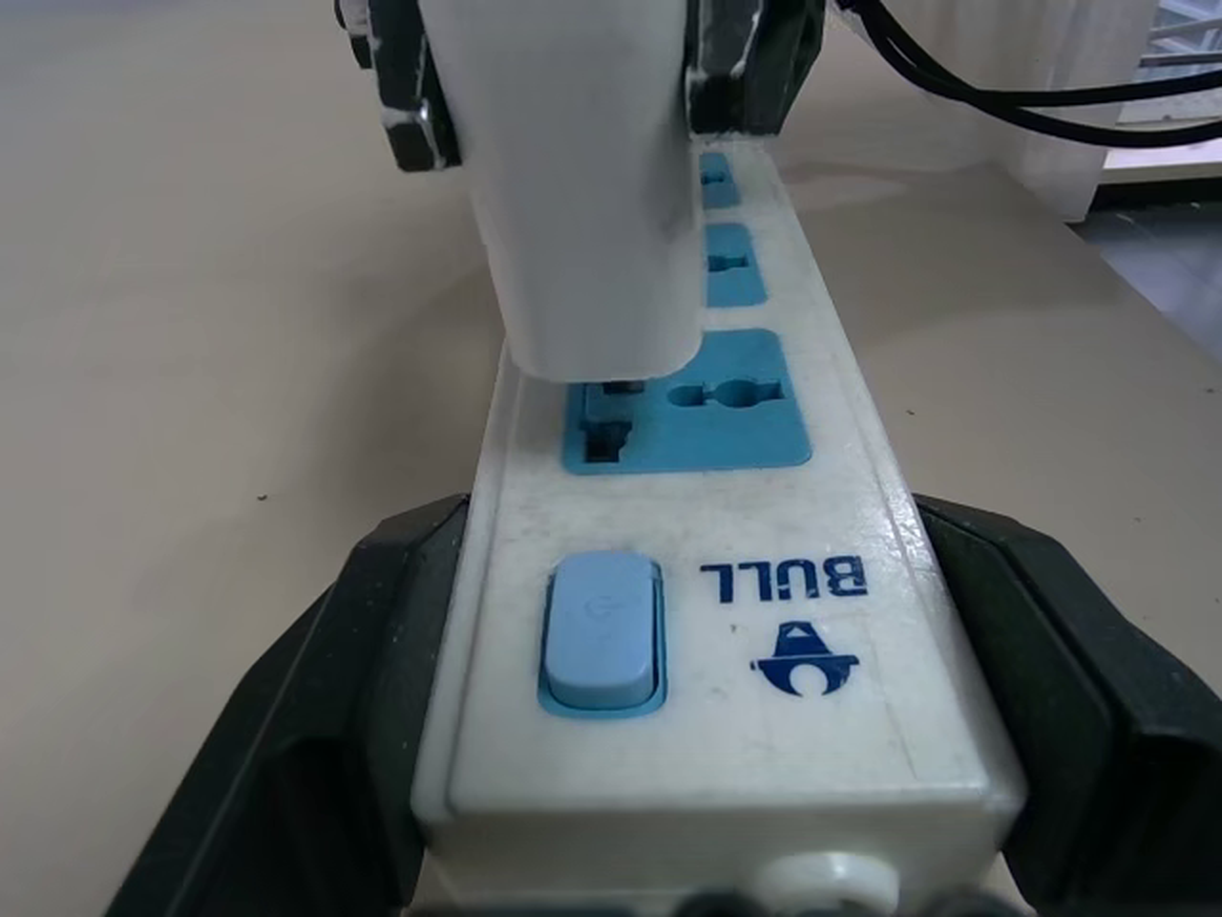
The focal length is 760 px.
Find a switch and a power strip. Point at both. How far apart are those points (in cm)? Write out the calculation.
Switch: at (600, 648), depth ≈ 7.4 cm
Power strip: at (791, 772), depth ≈ 6.7 cm
Offset across the image ≈ 2.0 cm
Depth offset = 7.4 − 6.7 = 0.7 cm
Total distance = √(offset across the image² + depth offset²) = √(2.0² + 0.7²) = 2.1 cm
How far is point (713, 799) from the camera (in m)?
0.066
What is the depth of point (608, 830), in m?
0.067
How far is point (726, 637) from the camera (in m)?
0.077
